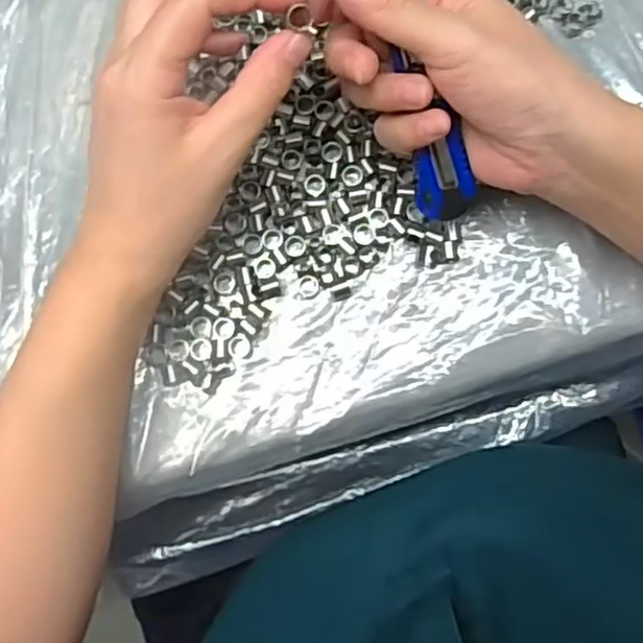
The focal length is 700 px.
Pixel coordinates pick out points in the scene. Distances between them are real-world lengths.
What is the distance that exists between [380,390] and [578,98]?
155mm

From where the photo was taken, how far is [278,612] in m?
0.289

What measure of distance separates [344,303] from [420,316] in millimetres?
36

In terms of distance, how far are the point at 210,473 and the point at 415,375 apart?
104mm

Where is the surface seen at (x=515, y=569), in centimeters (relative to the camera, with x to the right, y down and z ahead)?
(6.7, 8.3, 25.9)

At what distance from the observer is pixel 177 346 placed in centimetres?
33.1

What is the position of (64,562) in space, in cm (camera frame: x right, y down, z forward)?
(-10.3, 9.2, 29.5)

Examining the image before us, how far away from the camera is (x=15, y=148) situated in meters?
0.339

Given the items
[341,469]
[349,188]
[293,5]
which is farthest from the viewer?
[341,469]

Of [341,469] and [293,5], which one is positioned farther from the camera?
[341,469]

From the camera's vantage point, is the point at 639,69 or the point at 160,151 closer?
the point at 160,151

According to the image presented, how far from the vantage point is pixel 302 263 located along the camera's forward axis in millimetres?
334

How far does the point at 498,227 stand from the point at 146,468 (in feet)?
0.654

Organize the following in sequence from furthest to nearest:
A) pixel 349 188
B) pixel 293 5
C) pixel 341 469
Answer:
pixel 341 469 → pixel 349 188 → pixel 293 5

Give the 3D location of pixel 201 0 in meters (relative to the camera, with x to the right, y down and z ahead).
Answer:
(-0.041, -0.110, 0.223)

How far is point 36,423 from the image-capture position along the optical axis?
27.3cm

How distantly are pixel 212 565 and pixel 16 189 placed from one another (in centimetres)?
21.1

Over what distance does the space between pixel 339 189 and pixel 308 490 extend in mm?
185

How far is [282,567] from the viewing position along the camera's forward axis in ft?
1.003

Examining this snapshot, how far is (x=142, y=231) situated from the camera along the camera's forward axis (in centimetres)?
25.2

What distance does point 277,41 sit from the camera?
0.246 meters

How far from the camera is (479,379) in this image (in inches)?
13.25
